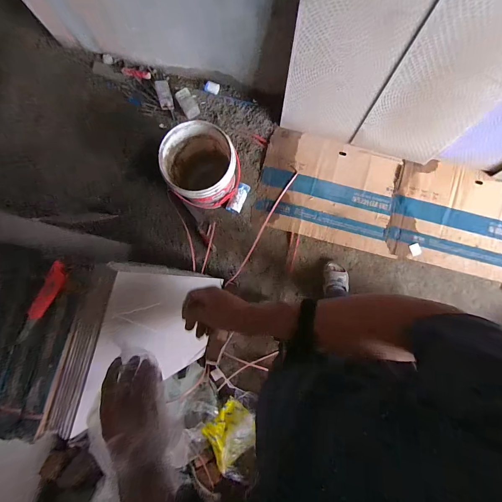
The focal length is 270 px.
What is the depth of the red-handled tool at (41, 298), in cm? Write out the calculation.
Opposite edges: (61, 261), (18, 343)
True size across the line of sight ≈ 22.1 cm
Apparent size = √((61 - 18)² + (343 - 261)²) = 93 px
Depth = focal length × true size / apparent size = 270 × 22.1 / 93 = 64.2 cm
